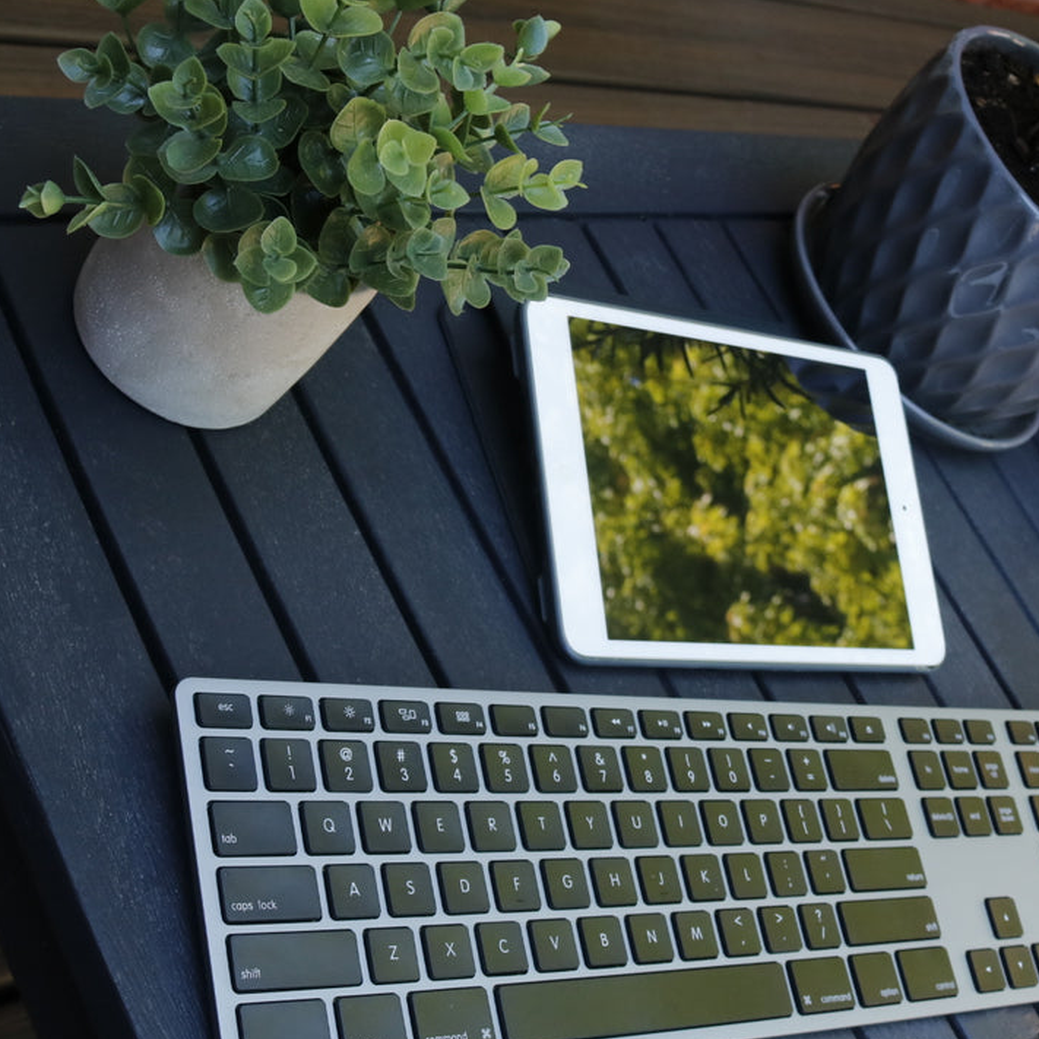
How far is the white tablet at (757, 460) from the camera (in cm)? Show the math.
Edge pixels: (539, 489), (918, 489)
Actual span ≈ 17.7 cm
Span in the image = 918 - 539 = 379 px
Focal length ≈ 1590 px
Depth = focal length × actual span / span in the image = 1590 × 17.7 / 379 = 74.3 cm
